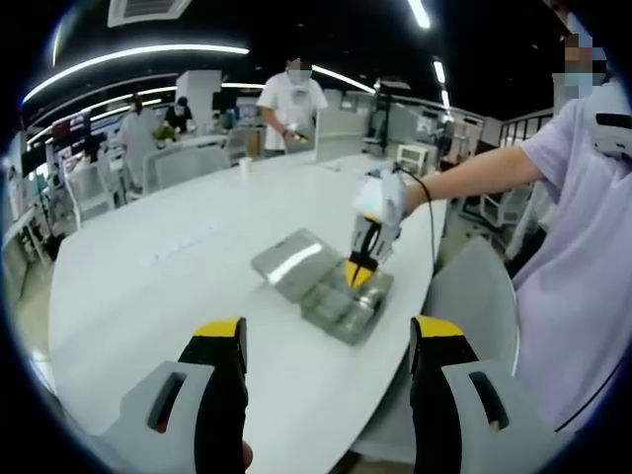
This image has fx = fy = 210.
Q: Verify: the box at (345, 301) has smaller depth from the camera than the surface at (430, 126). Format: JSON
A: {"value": true}
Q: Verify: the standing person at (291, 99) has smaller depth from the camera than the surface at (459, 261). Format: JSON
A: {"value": false}
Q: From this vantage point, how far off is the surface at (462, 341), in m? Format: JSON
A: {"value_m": 0.074}
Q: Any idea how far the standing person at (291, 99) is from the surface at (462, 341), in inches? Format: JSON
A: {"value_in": 69.6}
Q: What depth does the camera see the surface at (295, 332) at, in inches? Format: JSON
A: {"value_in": 13.0}
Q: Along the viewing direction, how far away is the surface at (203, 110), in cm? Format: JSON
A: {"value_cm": 423.5}
